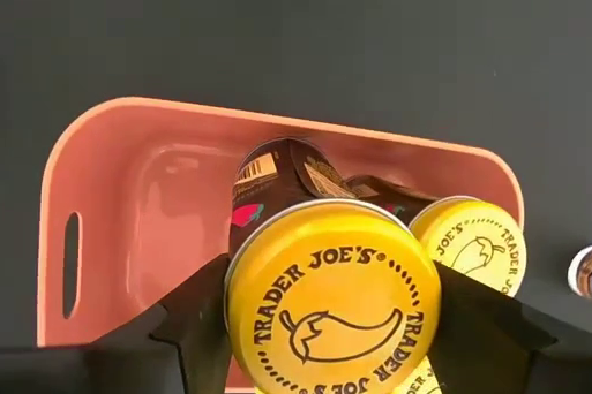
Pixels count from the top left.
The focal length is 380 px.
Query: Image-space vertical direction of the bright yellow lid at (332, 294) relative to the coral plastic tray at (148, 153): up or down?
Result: down
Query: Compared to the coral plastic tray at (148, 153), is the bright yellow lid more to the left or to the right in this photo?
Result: right
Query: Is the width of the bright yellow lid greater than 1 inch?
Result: yes
